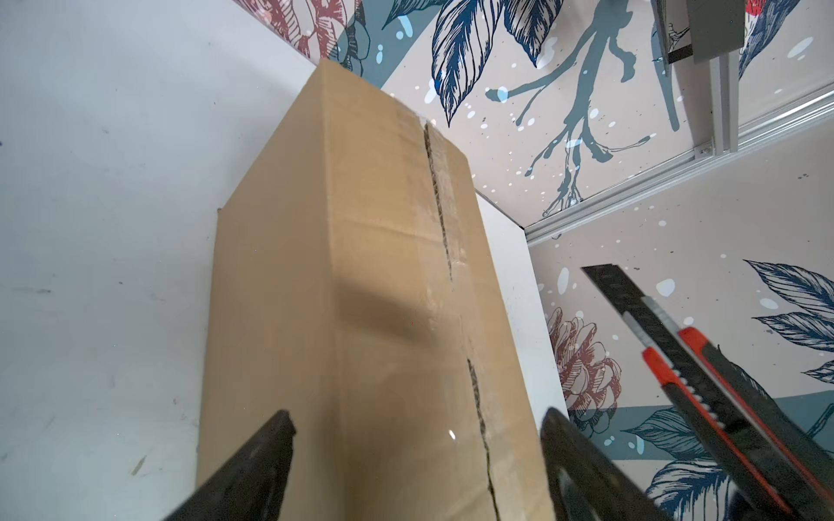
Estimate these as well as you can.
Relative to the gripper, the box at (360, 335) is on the left.
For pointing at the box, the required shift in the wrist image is up.
